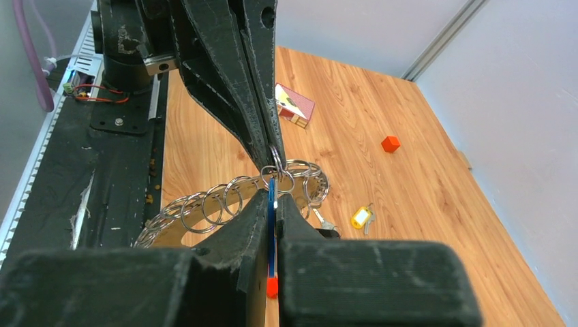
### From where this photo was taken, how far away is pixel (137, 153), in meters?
Roughly 0.395m.

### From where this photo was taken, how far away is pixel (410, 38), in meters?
Roughly 0.822m.

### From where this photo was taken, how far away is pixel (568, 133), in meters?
Roughly 0.566m.

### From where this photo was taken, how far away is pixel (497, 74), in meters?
Roughly 0.695m.

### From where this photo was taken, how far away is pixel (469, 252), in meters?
Roughly 0.544m.

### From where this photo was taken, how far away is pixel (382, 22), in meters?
Roughly 0.767m.

